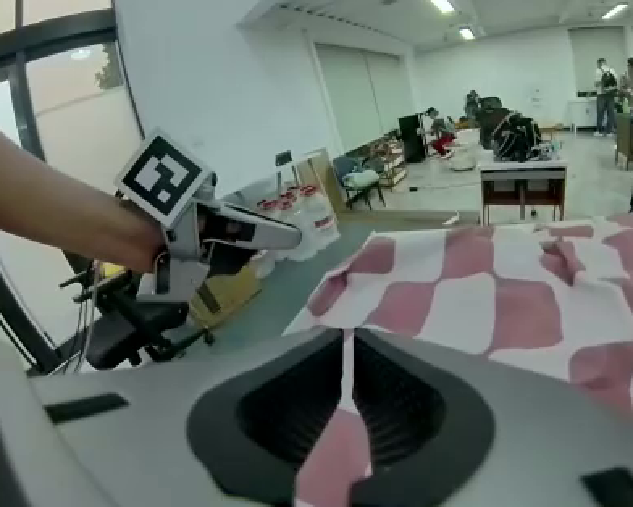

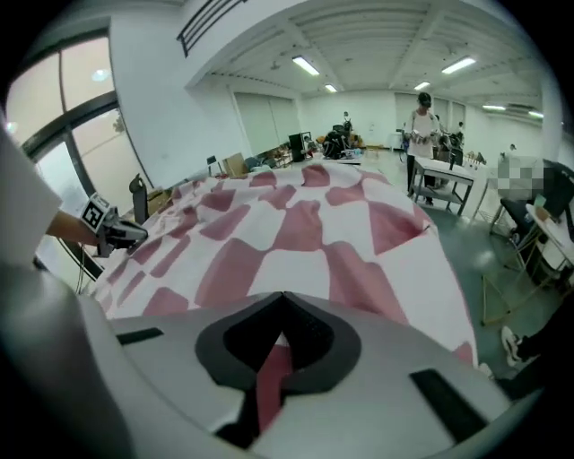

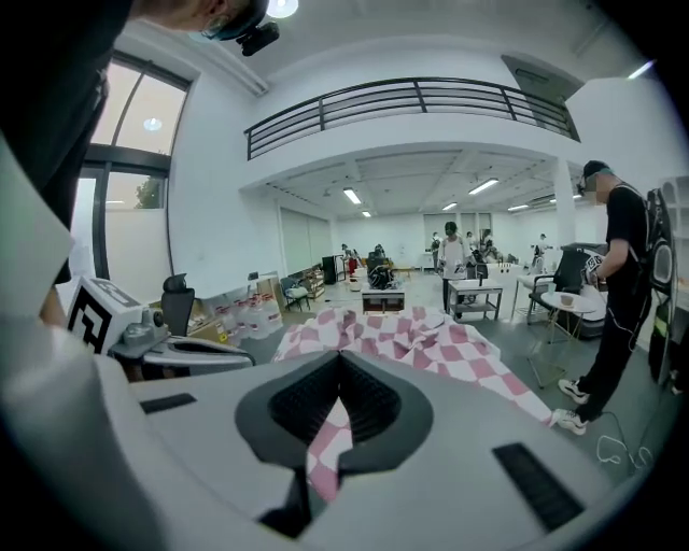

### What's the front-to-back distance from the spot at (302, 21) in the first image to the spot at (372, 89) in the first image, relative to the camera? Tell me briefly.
Roughly 1.63 meters.

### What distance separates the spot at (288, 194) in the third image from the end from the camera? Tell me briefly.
Approximately 2.21 meters.

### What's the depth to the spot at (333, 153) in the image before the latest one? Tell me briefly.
Depth: 1.52 meters.

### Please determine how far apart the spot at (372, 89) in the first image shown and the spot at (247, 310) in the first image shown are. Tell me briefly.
I'd say 4.62 meters.

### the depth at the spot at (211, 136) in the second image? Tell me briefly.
Roughly 2.31 meters from the viewpoint.

